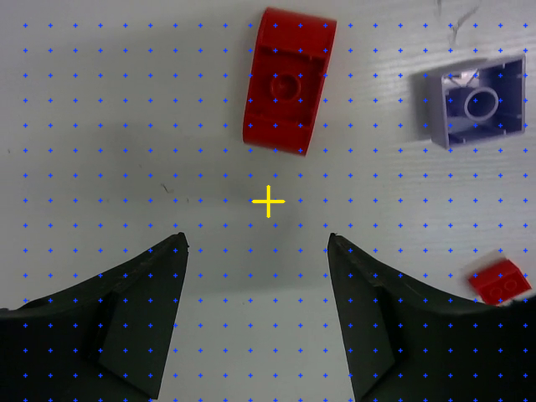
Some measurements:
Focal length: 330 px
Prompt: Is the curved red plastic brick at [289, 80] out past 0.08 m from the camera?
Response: Yes

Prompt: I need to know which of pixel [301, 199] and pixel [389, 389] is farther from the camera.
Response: pixel [301, 199]

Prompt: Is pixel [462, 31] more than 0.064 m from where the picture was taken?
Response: Yes

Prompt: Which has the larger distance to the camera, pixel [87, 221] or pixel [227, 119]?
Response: pixel [87, 221]

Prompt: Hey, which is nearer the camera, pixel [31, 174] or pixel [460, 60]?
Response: pixel [460, 60]

